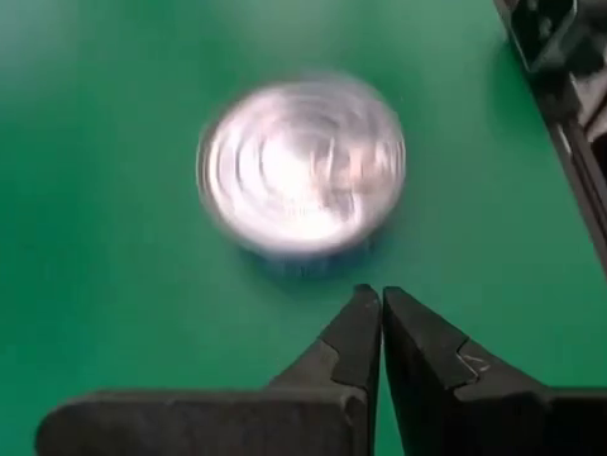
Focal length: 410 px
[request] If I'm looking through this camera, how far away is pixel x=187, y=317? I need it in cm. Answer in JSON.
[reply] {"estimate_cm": 17.9}
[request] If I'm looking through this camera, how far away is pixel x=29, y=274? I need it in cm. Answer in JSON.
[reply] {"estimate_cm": 19.3}
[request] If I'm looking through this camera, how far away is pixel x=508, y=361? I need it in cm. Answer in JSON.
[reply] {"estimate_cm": 16.0}
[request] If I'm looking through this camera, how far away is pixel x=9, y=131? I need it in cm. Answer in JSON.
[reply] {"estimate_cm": 22.4}
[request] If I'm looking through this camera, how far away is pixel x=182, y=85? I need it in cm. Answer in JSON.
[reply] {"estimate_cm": 22.7}
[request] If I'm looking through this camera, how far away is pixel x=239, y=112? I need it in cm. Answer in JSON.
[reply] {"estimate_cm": 17.6}
